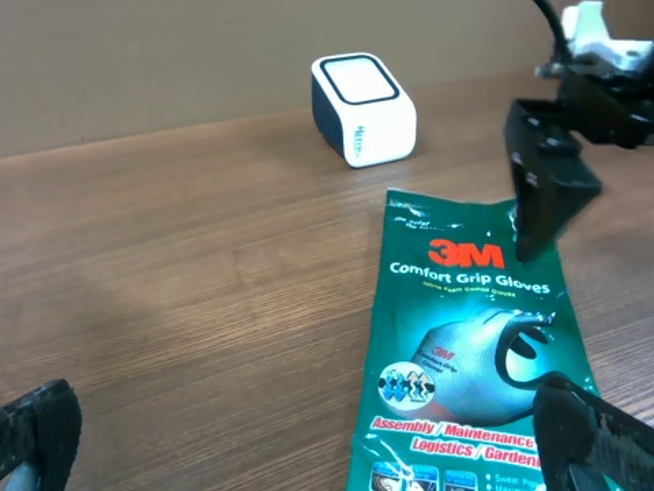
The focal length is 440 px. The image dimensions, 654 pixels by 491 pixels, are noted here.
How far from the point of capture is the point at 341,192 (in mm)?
447

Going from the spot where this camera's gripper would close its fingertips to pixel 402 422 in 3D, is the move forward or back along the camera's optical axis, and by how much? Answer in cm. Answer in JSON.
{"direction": "forward", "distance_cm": 14.9}

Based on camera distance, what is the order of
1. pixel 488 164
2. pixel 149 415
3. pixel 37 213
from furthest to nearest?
pixel 488 164, pixel 37 213, pixel 149 415

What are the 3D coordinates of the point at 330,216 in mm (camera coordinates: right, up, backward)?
(3, 27, -416)

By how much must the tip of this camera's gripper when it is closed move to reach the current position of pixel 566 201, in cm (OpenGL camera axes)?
(11.4, 5.4, -11.1)

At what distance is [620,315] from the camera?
0.320 meters

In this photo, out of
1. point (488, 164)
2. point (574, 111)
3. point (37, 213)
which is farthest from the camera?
point (488, 164)

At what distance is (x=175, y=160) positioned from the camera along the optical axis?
0.502 meters

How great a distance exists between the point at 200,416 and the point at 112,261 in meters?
0.175

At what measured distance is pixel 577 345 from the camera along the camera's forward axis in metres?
0.294

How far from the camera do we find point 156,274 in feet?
1.151

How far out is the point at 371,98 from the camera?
1.555 feet

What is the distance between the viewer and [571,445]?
3.14 inches

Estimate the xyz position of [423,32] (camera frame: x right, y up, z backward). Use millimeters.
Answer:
(137, 305, -636)

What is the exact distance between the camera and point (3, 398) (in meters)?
0.261

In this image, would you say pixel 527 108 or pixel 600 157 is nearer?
pixel 527 108

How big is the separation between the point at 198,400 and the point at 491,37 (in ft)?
2.223

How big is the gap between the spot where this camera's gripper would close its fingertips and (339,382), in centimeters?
18.6

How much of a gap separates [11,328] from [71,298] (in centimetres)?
4.3

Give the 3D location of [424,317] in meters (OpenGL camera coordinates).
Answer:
(0.067, -0.049, -0.307)

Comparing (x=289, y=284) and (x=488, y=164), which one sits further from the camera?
(x=488, y=164)

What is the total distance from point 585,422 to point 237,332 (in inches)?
9.92

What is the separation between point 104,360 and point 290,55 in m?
0.452

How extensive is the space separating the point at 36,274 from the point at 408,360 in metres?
0.300

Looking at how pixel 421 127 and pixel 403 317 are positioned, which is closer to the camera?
pixel 403 317

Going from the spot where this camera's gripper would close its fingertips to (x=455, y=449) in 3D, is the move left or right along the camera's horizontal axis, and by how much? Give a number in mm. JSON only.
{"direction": "right", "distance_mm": 72}

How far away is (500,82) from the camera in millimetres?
705
